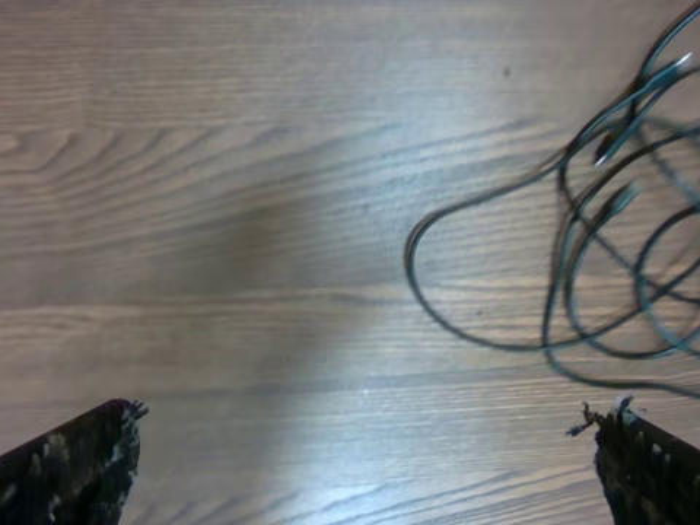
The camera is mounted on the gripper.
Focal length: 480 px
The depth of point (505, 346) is 369 millimeters.
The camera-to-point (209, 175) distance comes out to 347 millimeters.
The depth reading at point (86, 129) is 341 millimeters.
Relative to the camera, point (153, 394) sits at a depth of 365 millimeters.
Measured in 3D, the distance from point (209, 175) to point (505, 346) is 260 millimeters.
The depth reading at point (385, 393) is 371 millimeters.
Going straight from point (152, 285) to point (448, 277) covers 221 millimeters.
